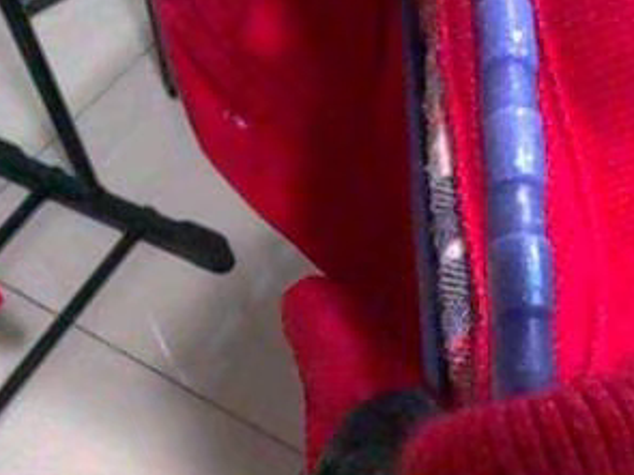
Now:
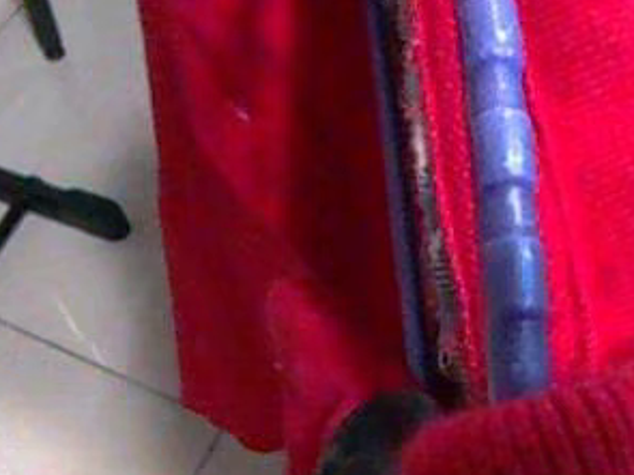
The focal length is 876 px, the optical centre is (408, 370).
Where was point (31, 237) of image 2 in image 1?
[141, 264]
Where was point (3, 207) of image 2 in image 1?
[117, 234]
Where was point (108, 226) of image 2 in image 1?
[213, 259]
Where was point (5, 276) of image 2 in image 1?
[112, 300]
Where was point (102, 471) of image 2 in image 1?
out of view
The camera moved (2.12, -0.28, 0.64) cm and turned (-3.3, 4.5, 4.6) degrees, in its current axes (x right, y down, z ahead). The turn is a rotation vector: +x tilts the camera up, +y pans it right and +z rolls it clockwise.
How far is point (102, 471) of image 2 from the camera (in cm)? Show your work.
Same point in image 1: out of view, so can't triangulate
Depth by eye ~ 88.6 cm
